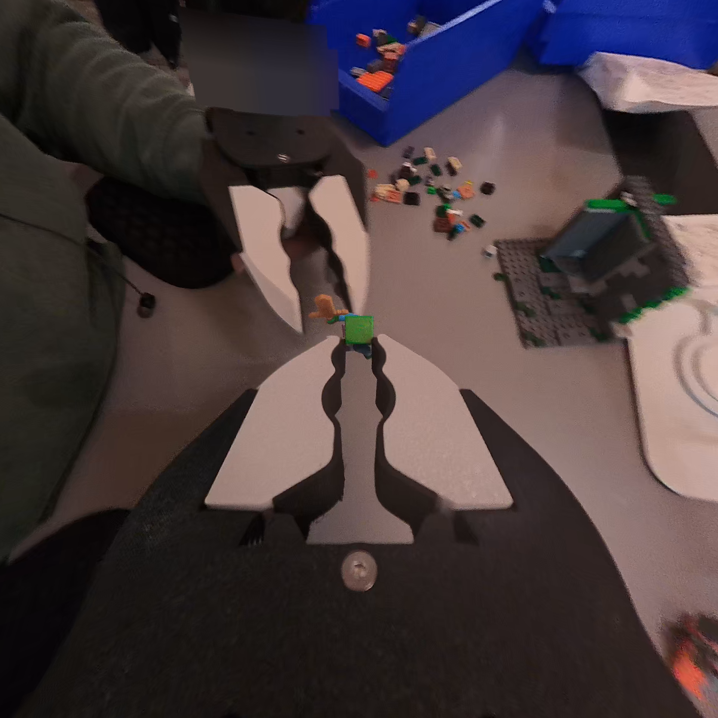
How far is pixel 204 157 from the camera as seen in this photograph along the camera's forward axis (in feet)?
0.57

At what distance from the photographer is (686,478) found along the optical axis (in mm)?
250

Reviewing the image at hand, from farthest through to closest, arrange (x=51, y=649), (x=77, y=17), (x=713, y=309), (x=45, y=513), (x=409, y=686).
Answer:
(x=713, y=309) > (x=77, y=17) > (x=45, y=513) > (x=51, y=649) > (x=409, y=686)

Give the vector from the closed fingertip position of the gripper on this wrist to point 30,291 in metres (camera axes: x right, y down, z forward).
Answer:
(-0.214, -0.036, 0.052)

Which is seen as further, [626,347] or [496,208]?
[496,208]

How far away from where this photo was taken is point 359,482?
24.0cm

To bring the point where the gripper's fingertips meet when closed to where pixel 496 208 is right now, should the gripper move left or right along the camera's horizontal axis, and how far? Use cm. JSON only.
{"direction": "right", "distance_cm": 15.8}

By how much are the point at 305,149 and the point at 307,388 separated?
0.551 feet

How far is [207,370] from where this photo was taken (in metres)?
0.26

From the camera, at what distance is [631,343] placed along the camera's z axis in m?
0.29

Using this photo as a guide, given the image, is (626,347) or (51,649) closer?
(51,649)

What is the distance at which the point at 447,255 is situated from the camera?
321 mm

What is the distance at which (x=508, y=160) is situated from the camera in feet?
1.24

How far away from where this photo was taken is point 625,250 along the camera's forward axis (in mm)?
266

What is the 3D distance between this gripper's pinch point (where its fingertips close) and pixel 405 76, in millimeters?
320

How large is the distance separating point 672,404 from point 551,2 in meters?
0.54

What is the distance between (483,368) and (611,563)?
0.777ft

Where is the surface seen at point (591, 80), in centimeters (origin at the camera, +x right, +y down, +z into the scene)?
(32.7, -39.1, 42.3)

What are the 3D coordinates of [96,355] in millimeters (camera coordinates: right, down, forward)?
(-206, -3, 236)

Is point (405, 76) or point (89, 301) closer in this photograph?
point (89, 301)

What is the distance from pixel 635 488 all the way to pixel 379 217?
0.34 metres

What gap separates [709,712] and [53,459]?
47.3cm

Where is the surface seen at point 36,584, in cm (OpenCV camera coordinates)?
(-20.4, 14.2, 19.0)

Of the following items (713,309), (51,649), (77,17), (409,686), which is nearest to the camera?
(409,686)

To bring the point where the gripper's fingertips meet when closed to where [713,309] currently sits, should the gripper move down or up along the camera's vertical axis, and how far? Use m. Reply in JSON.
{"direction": "up", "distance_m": 0.041}

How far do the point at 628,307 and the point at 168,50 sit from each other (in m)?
1.41

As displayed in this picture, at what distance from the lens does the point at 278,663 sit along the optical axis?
40 millimetres
